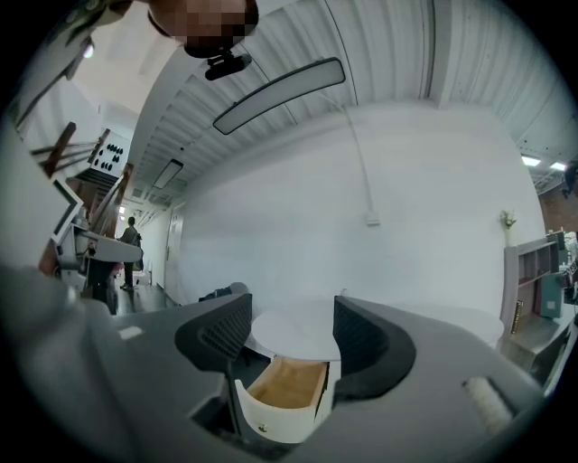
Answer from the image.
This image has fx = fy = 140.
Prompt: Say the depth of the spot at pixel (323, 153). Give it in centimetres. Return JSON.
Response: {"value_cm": 112.4}

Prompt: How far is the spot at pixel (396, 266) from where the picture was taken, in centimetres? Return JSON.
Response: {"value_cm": 74.3}

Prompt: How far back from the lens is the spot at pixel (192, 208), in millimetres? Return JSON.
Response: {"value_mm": 2080}

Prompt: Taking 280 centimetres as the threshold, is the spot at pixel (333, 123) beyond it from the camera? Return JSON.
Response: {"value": false}

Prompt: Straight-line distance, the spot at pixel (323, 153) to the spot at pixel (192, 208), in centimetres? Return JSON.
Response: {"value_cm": 231.9}

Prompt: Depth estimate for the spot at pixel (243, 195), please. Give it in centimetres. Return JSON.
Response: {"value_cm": 148.4}

